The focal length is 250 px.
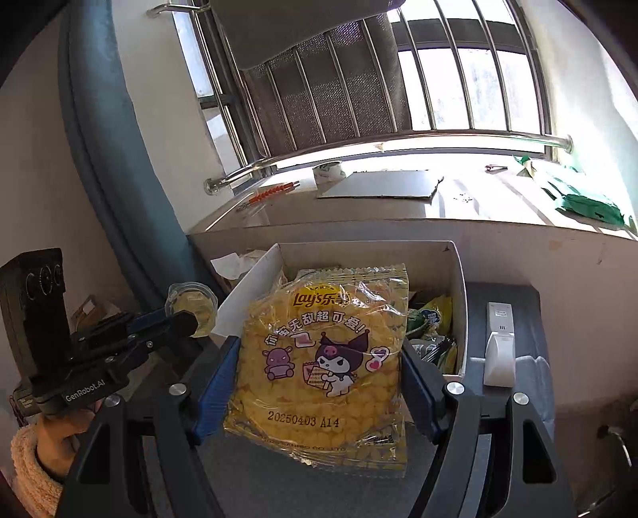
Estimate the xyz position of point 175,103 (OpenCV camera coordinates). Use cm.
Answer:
(-48.1, -59.8, 59.6)

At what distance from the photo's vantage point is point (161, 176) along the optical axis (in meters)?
0.616

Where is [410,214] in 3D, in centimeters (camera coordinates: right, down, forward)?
(16.4, -10.5, 38.8)

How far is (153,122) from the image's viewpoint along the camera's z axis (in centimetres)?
54.0

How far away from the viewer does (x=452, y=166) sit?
56.6 centimetres

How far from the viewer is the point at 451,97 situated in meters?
0.500

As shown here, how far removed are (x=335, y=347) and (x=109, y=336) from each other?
190 mm

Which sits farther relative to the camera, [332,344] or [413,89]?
[413,89]

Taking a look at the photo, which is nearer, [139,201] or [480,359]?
[480,359]

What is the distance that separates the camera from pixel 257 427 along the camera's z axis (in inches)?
3.47

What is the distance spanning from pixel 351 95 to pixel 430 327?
2.443ft

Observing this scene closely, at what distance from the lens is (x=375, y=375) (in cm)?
9.2

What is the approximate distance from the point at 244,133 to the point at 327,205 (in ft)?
2.317

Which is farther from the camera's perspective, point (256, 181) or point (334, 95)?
point (256, 181)

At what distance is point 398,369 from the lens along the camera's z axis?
3.70 inches

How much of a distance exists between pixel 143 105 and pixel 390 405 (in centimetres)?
90.8

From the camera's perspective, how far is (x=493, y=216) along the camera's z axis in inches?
12.40
